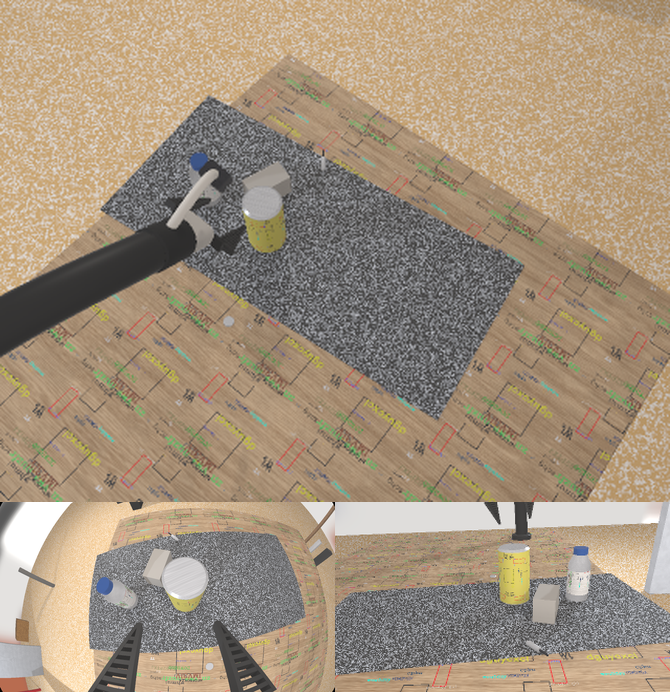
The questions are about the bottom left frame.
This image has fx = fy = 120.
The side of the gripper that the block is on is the left.
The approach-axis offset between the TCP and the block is 0.18 meters.
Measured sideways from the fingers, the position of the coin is 0.08 meters to the right.
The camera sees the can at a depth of 0.15 meters.
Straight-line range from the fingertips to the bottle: 0.15 meters.
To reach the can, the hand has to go right.
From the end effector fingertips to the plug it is 0.30 meters.
